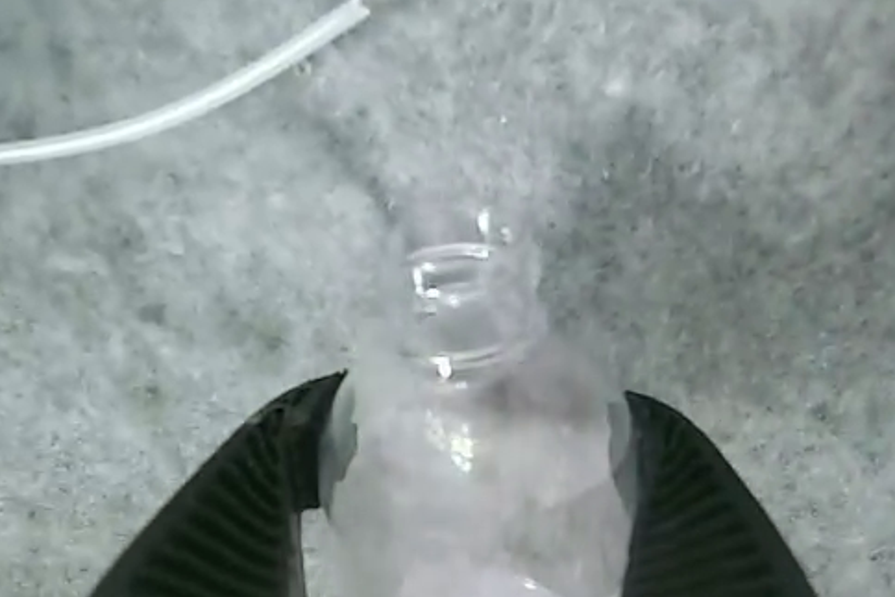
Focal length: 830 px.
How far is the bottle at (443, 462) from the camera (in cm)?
11.7
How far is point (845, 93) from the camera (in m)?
0.128
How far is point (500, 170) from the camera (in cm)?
13.4
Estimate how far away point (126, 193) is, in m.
0.136
